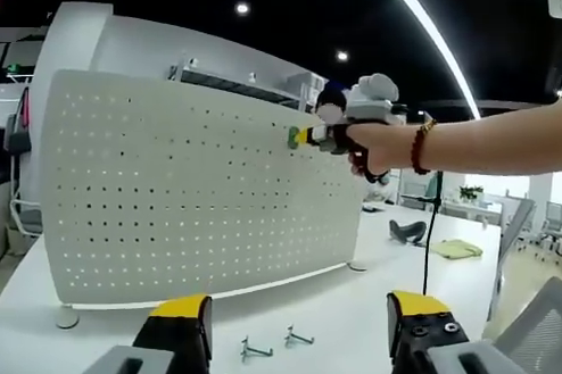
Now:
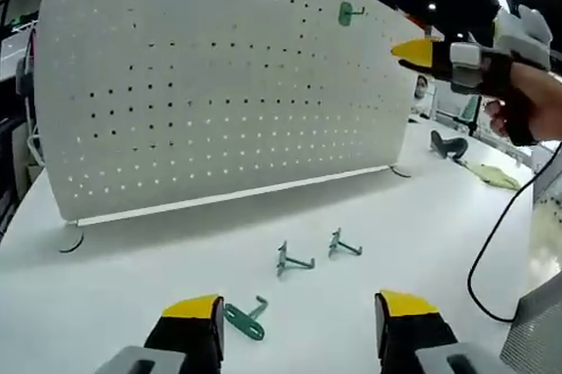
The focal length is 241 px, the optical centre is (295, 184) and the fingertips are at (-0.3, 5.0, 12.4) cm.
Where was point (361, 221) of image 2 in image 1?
[314, 317]
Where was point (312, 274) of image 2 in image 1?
[271, 360]
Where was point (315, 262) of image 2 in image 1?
[273, 351]
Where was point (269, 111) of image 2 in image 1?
[232, 217]
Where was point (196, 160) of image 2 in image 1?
[172, 256]
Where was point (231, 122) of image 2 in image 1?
[201, 225]
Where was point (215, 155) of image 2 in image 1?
[188, 252]
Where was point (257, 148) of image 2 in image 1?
[223, 247]
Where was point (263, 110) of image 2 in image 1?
[227, 216]
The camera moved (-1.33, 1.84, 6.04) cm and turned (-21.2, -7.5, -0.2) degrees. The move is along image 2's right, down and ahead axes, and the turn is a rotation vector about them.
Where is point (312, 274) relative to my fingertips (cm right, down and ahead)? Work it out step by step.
Same point in image 1: (271, 360)
Lens distortion: too large to triangulate
Estimated depth ~ 25.8 cm
Right of the camera ~ 1.9 cm
Down from the camera ~ 10.2 cm
Offset = (right, down, depth) - fingertips = (1.9, 10.2, 25.8) - (-0.3, 5.0, 12.4) = (2.2, 5.2, 13.4) cm
Would the fingertips close on that exact spot? no
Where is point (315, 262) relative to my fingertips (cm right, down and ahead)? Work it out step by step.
Same point in image 1: (273, 351)
Lens distortion: too large to triangulate
Estimated depth ~ 27.6 cm
Right of the camera ~ 2.4 cm
Down from the camera ~ 9.3 cm
Offset = (right, down, depth) - fingertips = (2.4, 9.3, 27.6) - (-0.3, 5.0, 12.4) = (2.7, 4.3, 15.2) cm
Would the fingertips close on that exact spot? no
